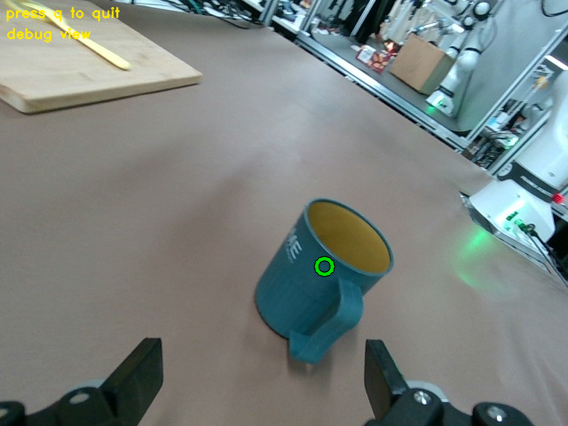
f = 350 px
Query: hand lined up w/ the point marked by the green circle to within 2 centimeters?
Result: No.
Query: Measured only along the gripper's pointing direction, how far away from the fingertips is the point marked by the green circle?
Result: 7.3 centimeters.
